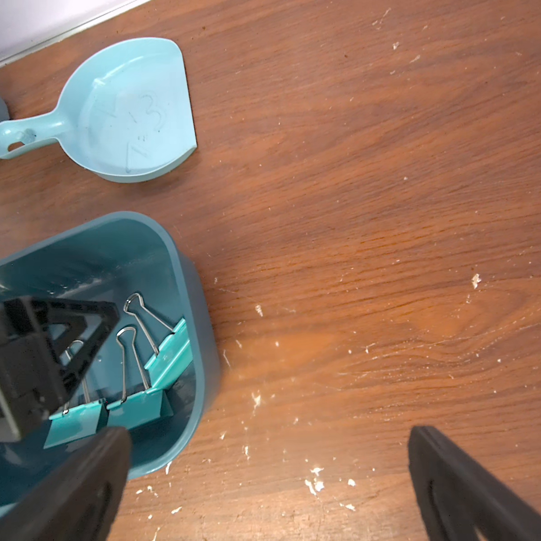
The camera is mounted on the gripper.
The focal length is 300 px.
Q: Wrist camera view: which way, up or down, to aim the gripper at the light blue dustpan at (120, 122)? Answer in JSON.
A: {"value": "up"}
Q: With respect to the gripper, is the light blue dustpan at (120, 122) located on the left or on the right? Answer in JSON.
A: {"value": "left"}
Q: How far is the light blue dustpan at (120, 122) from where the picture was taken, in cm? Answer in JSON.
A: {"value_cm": 32}
